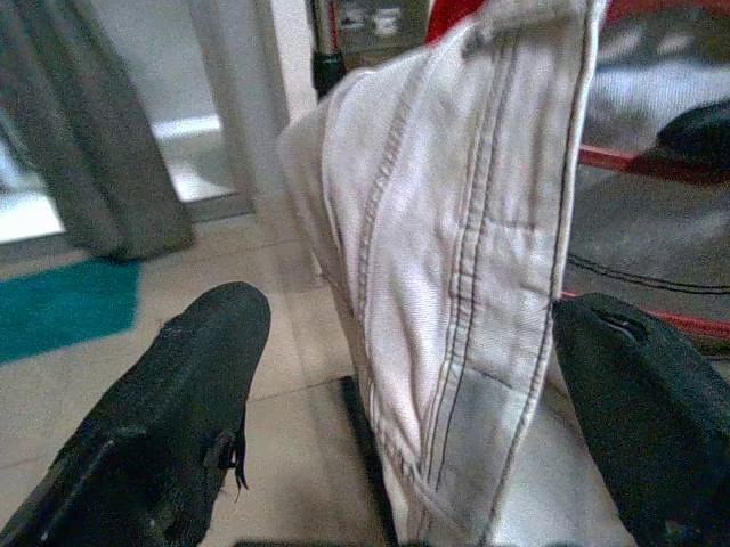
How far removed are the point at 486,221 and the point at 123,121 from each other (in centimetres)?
105.9

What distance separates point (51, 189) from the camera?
101.2 cm

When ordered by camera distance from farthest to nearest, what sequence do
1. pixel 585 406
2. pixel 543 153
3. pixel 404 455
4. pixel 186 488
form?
pixel 404 455
pixel 543 153
pixel 585 406
pixel 186 488

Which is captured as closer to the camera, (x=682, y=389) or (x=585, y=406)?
(x=682, y=389)

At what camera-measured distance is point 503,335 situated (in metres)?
0.15

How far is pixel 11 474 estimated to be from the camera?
33.52 inches

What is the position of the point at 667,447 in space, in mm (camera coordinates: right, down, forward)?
(44, 26, 68)

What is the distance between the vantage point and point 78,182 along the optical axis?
3.324 ft

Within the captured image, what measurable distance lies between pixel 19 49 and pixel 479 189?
1.08 m

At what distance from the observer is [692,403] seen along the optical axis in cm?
6.4

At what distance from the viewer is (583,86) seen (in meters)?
0.12

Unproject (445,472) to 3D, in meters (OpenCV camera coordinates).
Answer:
(0.027, 0.073, 0.170)

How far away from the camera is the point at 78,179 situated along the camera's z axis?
3.316ft

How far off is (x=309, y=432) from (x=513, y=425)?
0.82 m

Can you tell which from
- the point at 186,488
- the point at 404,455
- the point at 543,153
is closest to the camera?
the point at 186,488

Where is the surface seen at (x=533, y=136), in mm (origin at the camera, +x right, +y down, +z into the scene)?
(47, -40, 135)

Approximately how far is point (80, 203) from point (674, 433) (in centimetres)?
121.1

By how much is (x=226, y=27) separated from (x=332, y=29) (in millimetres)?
744

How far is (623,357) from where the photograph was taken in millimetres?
77

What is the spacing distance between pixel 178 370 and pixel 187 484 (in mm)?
16

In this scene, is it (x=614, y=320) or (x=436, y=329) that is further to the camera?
(x=436, y=329)

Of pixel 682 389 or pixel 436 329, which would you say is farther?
pixel 436 329

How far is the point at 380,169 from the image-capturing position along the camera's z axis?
18.9 centimetres
